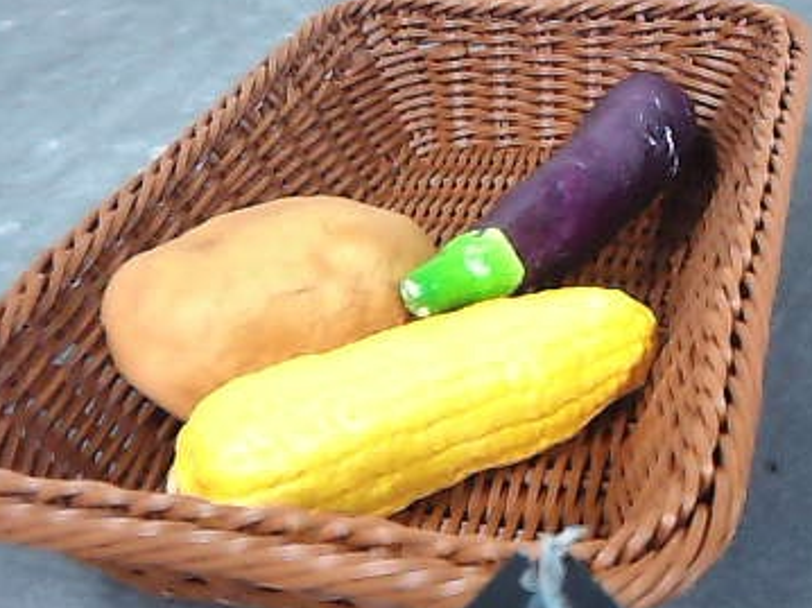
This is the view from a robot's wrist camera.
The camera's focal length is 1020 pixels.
**Question:** Measuring in pixels up from the bottom edge of the photo, is the potato at a lesser height than the eggplant?
A) no B) yes
**Answer:** B

**Question:** To reach the potato from the image centre, should the gripper move away from or towards the image's left edge?
A) away from B) towards
**Answer:** B

